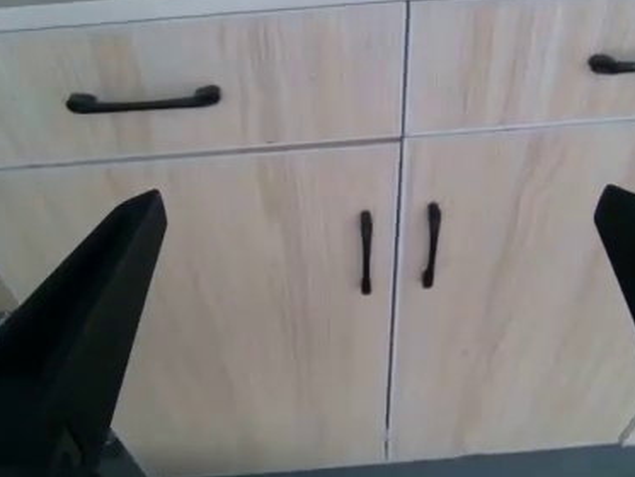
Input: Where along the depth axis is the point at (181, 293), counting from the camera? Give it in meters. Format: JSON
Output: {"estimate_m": 0.606}
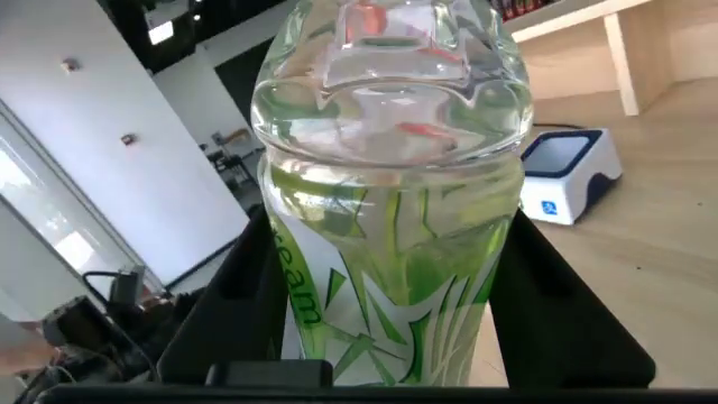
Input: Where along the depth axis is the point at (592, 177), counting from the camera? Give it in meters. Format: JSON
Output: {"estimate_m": 0.364}
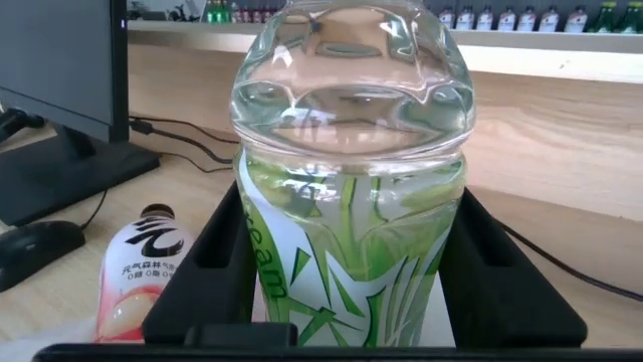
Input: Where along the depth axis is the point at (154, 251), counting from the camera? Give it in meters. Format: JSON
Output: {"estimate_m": 0.218}
